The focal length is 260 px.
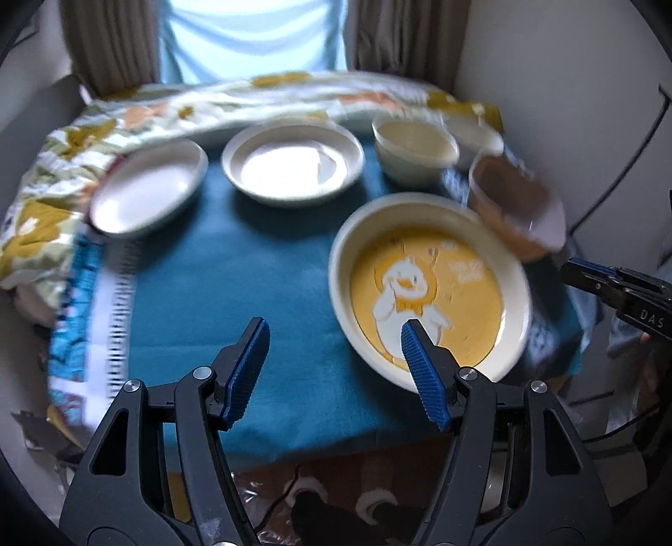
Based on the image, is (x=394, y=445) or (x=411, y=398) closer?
(x=394, y=445)

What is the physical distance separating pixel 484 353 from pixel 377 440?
0.122 m

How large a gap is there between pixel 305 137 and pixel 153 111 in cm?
91.2

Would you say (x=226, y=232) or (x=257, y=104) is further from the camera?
(x=257, y=104)

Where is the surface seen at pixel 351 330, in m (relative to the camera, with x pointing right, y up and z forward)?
(0.010, -0.053, 0.183)

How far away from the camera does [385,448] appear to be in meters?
0.160

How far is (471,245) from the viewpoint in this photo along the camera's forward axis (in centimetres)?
26.1

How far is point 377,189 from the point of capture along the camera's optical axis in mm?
320

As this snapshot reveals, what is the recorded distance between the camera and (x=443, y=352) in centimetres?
8.7

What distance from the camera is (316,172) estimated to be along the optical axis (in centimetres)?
32.0

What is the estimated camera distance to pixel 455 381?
0.072 metres

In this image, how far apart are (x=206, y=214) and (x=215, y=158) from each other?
11.5 cm

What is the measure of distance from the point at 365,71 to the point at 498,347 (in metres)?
1.493

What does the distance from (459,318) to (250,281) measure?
0.652ft

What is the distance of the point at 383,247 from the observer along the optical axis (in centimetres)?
25.6

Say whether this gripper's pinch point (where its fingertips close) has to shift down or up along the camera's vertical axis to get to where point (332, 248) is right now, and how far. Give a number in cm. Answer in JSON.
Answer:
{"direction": "up", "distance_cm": 4.4}

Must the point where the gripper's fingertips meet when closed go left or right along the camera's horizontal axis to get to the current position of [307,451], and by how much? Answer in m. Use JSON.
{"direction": "left", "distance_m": 0.022}

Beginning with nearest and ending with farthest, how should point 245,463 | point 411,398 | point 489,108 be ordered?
point 245,463 < point 411,398 < point 489,108

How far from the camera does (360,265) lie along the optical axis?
241 mm

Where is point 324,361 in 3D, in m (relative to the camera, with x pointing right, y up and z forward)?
(-0.010, -0.084, 0.199)

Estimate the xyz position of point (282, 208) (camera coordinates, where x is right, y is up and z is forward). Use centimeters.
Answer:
(-6.2, 5.7, 28.8)

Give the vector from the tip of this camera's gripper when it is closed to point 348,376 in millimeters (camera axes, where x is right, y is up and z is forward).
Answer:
(10, -61, 62)

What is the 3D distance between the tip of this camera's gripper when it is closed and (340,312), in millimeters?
59

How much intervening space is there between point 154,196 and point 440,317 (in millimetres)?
380

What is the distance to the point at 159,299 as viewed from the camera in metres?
0.211

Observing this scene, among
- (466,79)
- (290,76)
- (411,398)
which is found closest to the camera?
(411,398)
